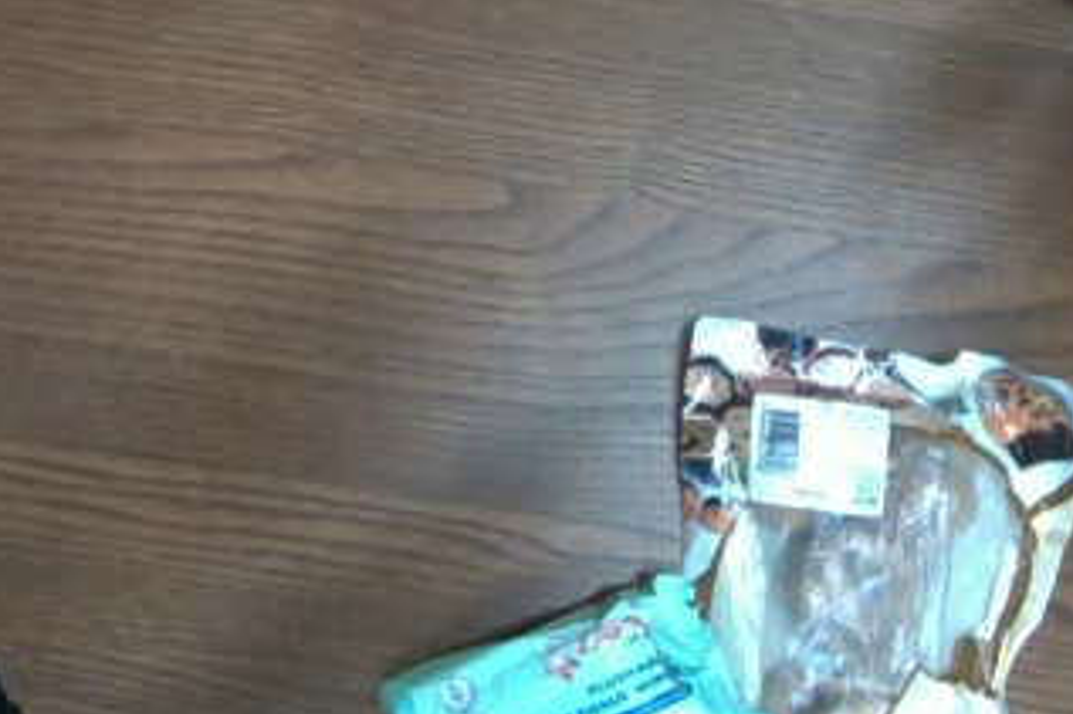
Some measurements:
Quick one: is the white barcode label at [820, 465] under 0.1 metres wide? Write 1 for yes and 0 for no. 1
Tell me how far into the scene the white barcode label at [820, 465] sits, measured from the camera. about 0.398 metres
